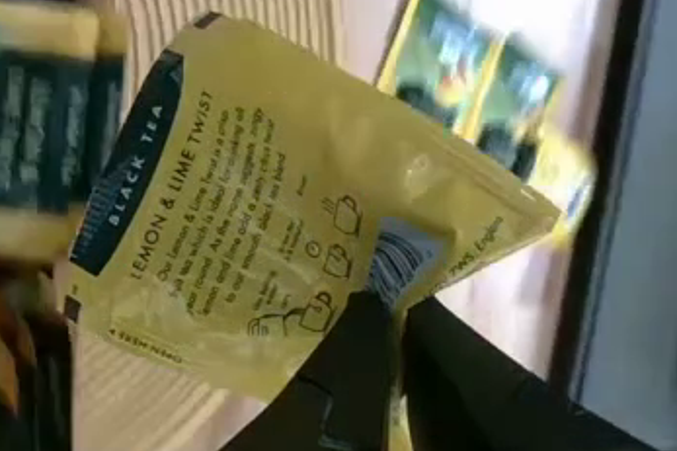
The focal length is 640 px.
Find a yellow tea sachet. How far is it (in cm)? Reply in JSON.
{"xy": [293, 205], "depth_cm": 11.2}
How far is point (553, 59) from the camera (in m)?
0.38
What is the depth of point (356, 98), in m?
0.11
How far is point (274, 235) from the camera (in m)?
0.11
